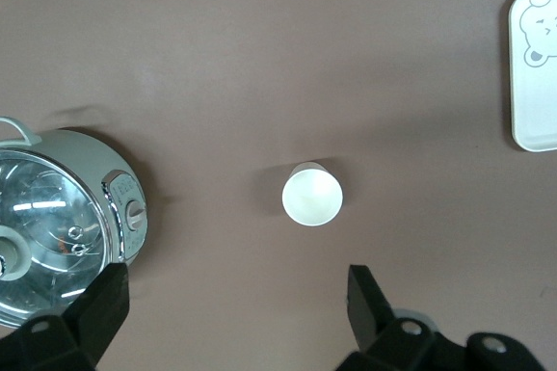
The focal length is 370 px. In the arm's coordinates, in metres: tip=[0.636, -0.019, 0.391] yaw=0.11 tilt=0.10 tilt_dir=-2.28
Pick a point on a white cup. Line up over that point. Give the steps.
White cup: at (312, 197)
Going straight down, the gripper lands at: (273, 144)
Offset right in the picture ≈ 0.053 m
Offset up in the picture ≈ -0.055 m
Picture right, in the arm's axes = (cos(yaw), sin(yaw)) = (cos(0.11), sin(0.11)) = (0.994, 0.110)
Picture up, in the arm's axes = (-sin(yaw), cos(yaw)) = (-0.110, 0.994)
Move = offset right × picture right + offset up × picture up = 0.053 × (0.994, 0.110) + (-0.055) × (-0.110, 0.994) = (0.059, -0.049) m
Goal = tip + move = (0.636, -0.019) + (0.059, -0.049) = (0.695, -0.068) m
Distance to move = √(0.059² + (-0.049)²) = 0.077 m
Lined up to begin with (within 0.02 m)? 0.077 ≥ 0.02, so no
